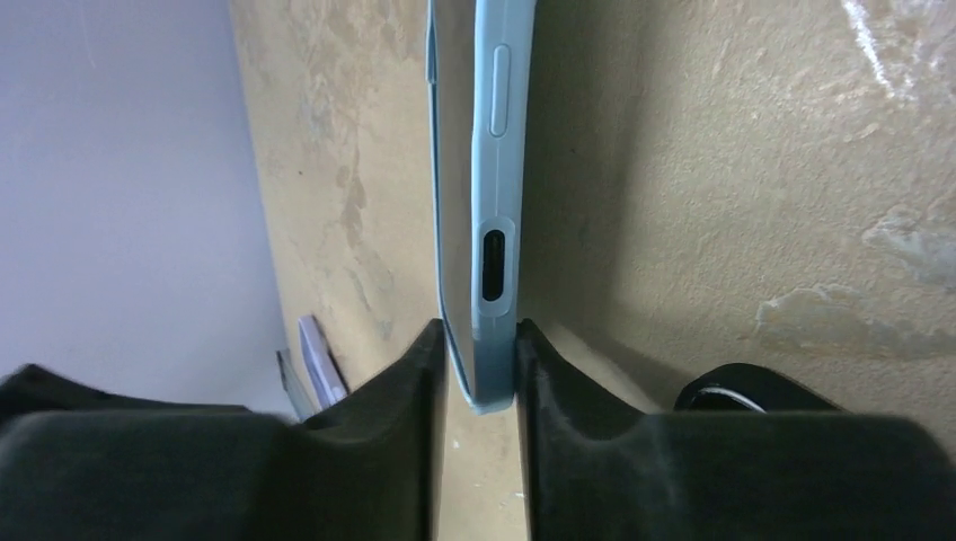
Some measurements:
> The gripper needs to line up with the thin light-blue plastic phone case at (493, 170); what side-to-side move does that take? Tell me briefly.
I'd say 0.003 metres right.
